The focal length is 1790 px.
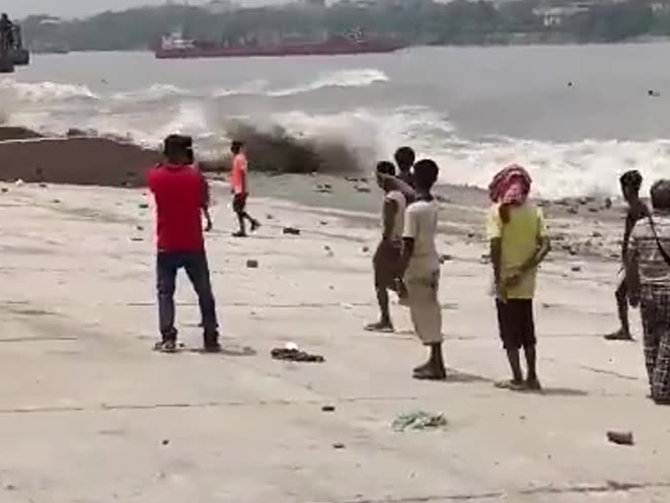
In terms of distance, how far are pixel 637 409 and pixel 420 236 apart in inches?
71.2

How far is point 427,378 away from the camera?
12001mm

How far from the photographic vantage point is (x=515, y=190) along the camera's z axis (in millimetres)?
11155

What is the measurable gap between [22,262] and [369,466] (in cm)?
987

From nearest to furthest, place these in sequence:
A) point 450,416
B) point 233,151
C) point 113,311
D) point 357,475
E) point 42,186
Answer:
1. point 357,475
2. point 450,416
3. point 113,311
4. point 233,151
5. point 42,186

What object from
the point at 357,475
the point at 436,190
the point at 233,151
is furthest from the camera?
the point at 436,190

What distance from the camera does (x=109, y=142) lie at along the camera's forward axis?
32.3 metres

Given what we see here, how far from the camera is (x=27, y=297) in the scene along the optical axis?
15.4 metres

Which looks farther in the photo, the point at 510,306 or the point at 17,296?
the point at 17,296

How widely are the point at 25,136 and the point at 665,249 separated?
24570 millimetres

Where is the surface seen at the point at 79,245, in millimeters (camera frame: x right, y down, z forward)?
(-2849, -60, 20250)

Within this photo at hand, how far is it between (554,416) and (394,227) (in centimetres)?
266

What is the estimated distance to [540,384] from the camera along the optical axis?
12.0m

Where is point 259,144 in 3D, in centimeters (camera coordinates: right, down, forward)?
(-192, -275, 4634)

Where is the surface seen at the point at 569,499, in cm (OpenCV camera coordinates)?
(109, 116, 829)

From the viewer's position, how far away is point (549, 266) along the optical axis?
73.6 feet

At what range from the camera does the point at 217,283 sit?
17335mm

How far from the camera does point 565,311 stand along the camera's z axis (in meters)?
17.0

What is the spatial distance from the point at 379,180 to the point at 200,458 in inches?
211

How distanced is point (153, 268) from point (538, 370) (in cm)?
636

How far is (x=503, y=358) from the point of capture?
13.4 metres

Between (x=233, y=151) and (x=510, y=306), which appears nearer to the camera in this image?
(x=510, y=306)

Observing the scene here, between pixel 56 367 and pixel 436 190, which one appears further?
pixel 436 190
